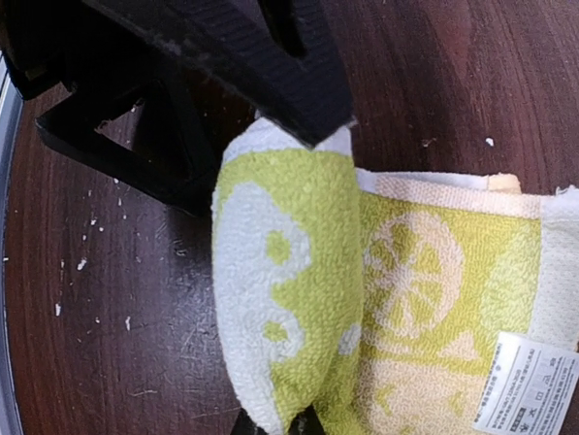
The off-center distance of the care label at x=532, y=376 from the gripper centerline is 8.1 cm to the right.
